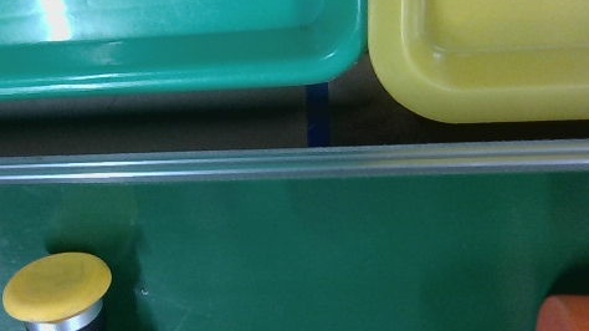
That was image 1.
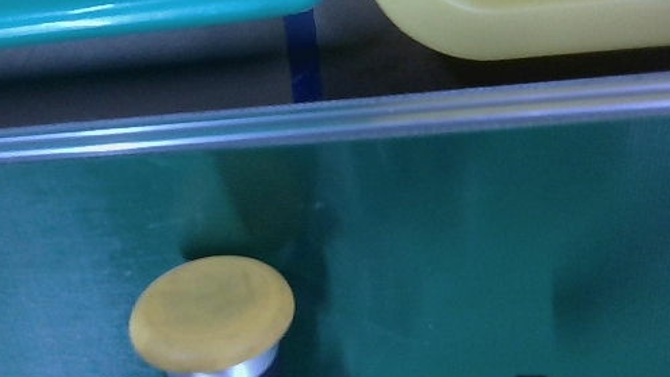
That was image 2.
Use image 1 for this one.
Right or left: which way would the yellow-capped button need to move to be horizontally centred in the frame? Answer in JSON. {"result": "right"}
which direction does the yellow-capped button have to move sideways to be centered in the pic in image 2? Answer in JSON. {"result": "right"}
